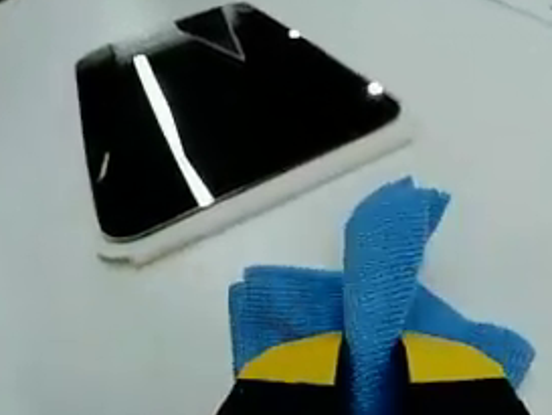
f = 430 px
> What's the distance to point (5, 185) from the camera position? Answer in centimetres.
~21.7 centimetres
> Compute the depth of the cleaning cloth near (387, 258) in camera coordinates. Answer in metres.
~0.118 metres
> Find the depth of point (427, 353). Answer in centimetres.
~9.0 centimetres
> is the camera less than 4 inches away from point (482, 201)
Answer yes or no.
no
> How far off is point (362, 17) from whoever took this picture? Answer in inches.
~12.1 inches
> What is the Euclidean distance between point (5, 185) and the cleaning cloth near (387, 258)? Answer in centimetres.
~22.0 centimetres
